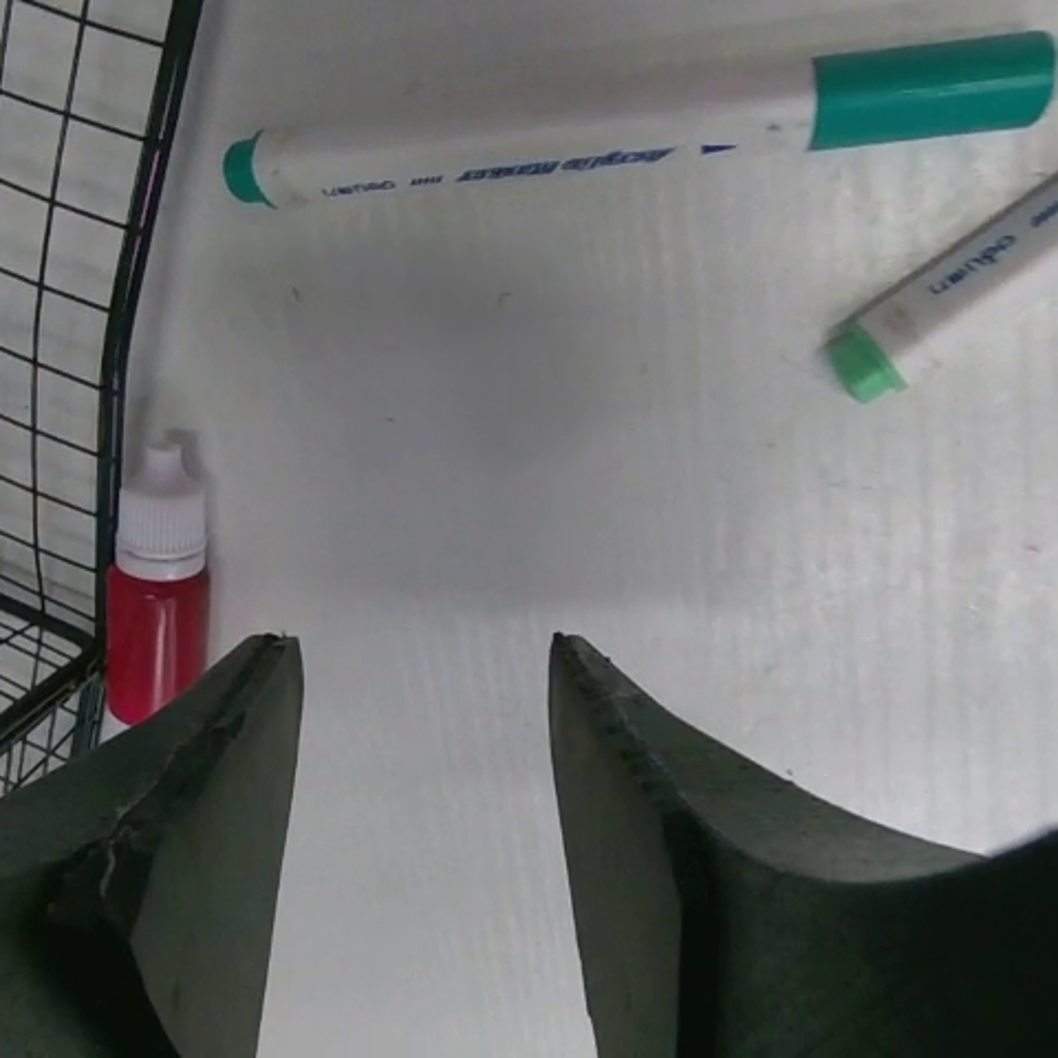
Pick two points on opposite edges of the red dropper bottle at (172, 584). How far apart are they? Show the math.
Real size ≈ 1.9 cm
Edge pixels: (108, 583), (208, 585)
Size in pixels = sqrt((208 - 108)^2 + (585 - 583)^2) = 100 px
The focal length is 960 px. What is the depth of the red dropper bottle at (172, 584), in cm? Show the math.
Depth = focal length * real size / size in pixels = 960 * 1.9 / 100 = 18.2 cm
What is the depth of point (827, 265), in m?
0.149
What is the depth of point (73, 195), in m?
0.177
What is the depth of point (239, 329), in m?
0.180
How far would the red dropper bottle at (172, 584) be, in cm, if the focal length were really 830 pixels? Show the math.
Depth = focal length * real size / size in pixels = 830 * 1.9 / 100 = 15.8 cm
